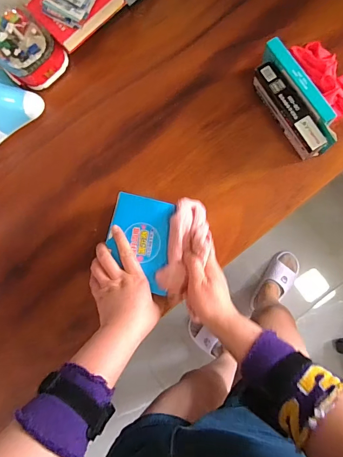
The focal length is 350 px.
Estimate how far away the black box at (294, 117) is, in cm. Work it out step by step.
Opposite edges: (259, 66), (318, 155)
True size ≈ 16.7 cm
Size in the image = sqrt((318 - 259)^2 + (155 - 66)^2) = 107 px
Depth = focal length * true size / size in the image = 350 * 16.7 / 107 = 54.6 cm
